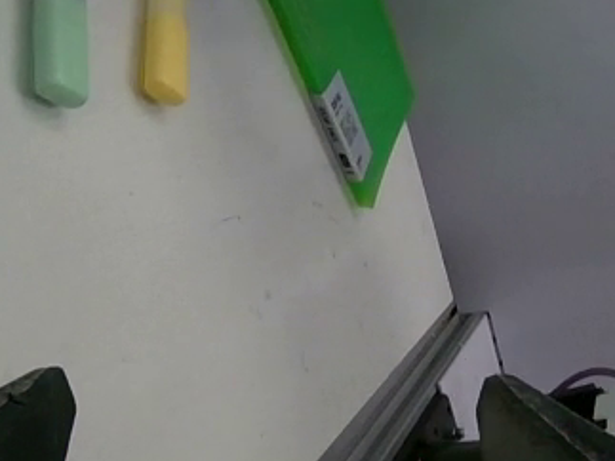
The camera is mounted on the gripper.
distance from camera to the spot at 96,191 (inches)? about 13.0 inches
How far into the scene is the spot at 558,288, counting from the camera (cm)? about 77.4 centimetres
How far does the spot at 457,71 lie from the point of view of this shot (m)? about 0.763 metres
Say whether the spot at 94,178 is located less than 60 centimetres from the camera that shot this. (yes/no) yes
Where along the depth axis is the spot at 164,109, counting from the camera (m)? about 0.386 metres
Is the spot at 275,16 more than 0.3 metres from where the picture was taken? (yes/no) yes
